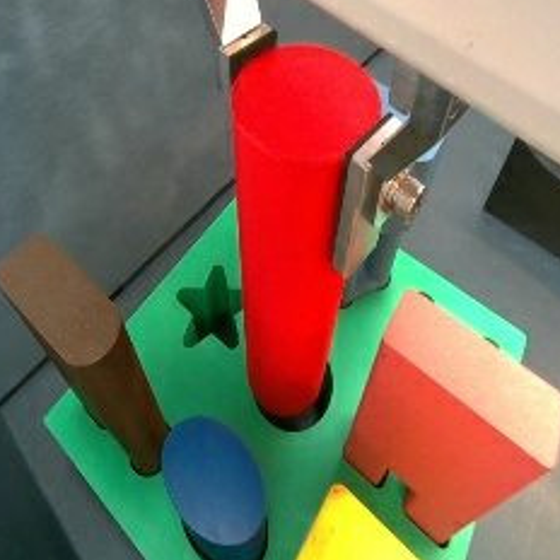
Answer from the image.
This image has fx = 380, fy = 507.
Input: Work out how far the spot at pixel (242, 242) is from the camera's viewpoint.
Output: 15.5 cm
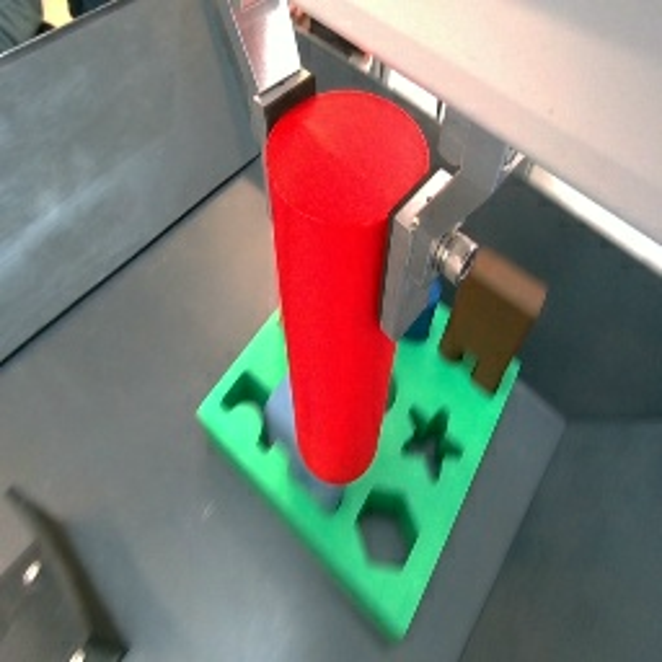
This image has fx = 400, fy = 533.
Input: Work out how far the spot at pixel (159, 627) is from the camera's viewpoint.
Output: 34.7 cm
